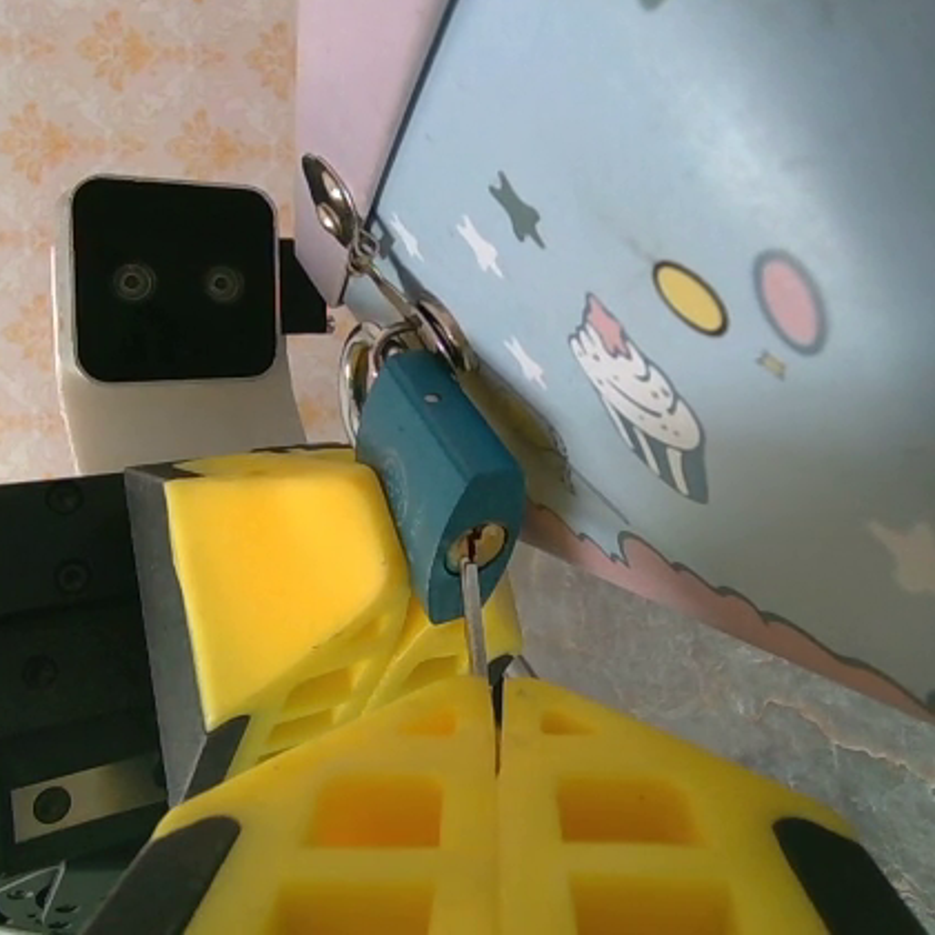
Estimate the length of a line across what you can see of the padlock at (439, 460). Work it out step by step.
Actual size ≈ 3.4 cm
Endpoints: (394, 356), (494, 589)
Size in the image = √((494 - 394)² + (589 - 356)²) = 254 px
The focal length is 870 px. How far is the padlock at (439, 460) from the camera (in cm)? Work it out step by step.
Distance = focal length × actual size / size in the image = 870 × 3.4 / 254 = 11.6 cm
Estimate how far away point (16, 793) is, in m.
0.15
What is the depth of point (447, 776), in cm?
7.1
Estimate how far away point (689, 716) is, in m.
0.35
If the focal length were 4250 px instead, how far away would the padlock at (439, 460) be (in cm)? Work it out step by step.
Distance = focal length × actual size / size in the image = 4250 × 3.4 / 254 = 56.9 cm
